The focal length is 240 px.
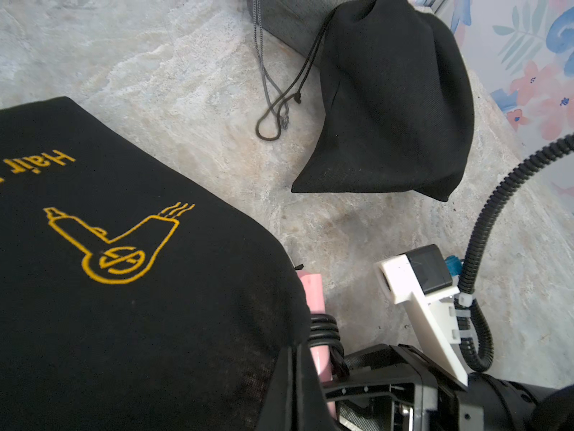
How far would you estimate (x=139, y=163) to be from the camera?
0.22 m

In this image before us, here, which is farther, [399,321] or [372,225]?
[372,225]

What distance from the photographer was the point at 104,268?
180 mm

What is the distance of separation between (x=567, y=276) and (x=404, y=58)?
0.42 metres

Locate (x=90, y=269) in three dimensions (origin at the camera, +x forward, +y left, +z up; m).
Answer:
(0.178, 0.142, -0.037)

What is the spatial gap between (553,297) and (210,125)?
0.51m

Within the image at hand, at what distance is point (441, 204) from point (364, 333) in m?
0.21

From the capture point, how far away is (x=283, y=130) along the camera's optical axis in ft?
0.98

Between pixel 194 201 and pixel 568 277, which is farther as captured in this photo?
pixel 568 277

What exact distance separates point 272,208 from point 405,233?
170 millimetres

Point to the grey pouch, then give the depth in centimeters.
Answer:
(290, 22), 30.8 centimeters

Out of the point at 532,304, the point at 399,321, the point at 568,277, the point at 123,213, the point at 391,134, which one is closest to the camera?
the point at 123,213

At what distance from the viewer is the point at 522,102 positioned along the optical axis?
0.48 metres

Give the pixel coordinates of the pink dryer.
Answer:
[314,295]

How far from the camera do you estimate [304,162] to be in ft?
0.95

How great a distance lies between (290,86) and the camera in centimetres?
31.0

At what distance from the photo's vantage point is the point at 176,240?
20.1 centimetres

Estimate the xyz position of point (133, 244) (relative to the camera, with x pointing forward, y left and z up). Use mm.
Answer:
(191, 119, -21)

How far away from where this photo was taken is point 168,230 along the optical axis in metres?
0.20

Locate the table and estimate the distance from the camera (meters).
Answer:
(178, 74), 0.283 meters
